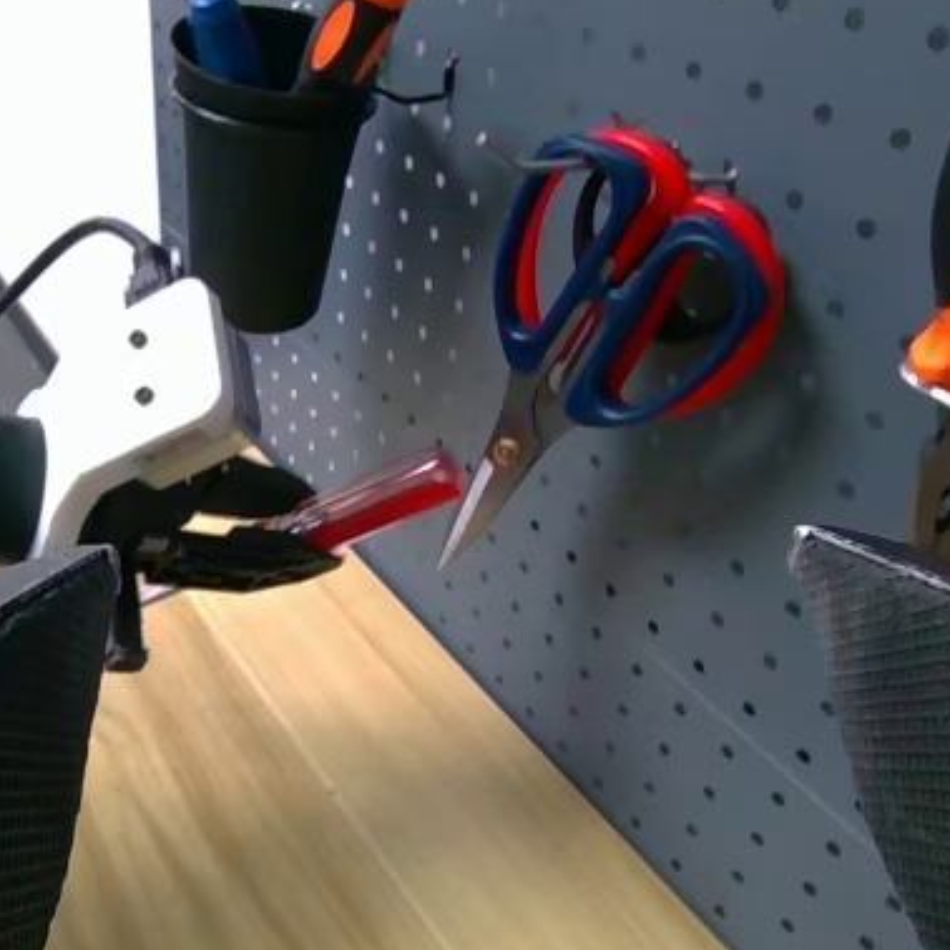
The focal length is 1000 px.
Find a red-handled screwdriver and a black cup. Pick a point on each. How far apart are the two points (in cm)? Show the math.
Red-handled screwdriver: at (350, 33), depth ≈ 34.7 cm
Black cup: at (267, 147), depth ≈ 37.3 cm
Gap across the image ≈ 4.4 cm
Depth gap = 37.3 − 34.7 = 2.6 cm
Distance = √(gap across the image² + depth gap²) = √(4.4² + 2.6²) = 5.1 cm
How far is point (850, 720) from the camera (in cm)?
9.3
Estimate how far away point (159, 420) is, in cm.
27.4
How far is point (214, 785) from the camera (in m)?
0.45
